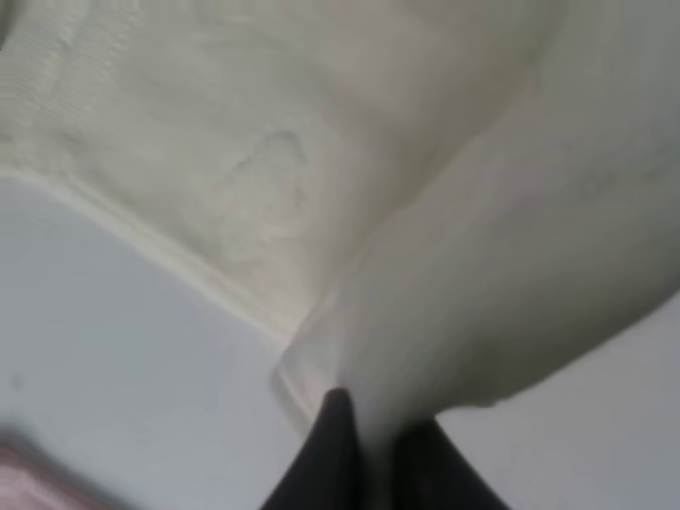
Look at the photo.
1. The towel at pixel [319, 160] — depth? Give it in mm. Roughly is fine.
194 mm
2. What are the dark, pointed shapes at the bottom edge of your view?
They are the fingers of my own gripper.
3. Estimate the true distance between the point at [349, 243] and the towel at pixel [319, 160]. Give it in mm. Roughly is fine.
27 mm
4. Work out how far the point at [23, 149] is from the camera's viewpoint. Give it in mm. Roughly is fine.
202 mm
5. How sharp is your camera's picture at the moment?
The picture is soft and blurry, with little fine detail visible.
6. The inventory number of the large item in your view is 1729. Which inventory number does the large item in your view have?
It is 1729.
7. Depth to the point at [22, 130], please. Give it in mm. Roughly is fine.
202 mm
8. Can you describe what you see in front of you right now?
A large cream-coloured cloth lies on a pale grey surface, with part of it raised towards me at my dark gripper fingers. A bit of something pink shows in the bottom left corner.
